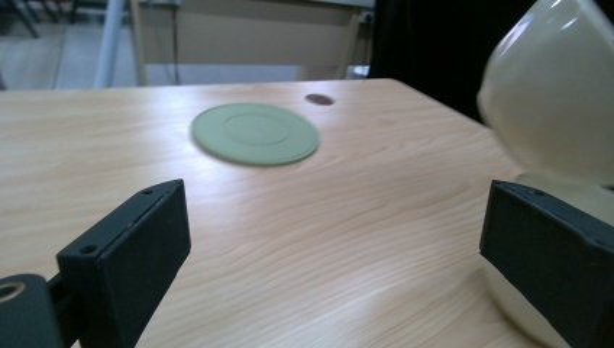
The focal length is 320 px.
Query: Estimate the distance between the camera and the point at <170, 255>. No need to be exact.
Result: The point at <170, 255> lies at roughly 0.08 m from the camera.
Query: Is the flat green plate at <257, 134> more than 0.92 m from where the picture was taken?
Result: No
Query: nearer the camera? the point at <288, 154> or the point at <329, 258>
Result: Of the point at <288, 154> and the point at <329, 258>, nearest the camera position is the point at <329, 258>.
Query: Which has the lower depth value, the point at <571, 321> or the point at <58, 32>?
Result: Comparing how far the point at <571, 321> and the point at <58, 32> are from the camera, the nearer is the point at <571, 321>.
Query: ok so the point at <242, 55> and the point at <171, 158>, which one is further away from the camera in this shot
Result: When the point at <242, 55> and the point at <171, 158> are compared by camera distance, the farther is the point at <242, 55>.
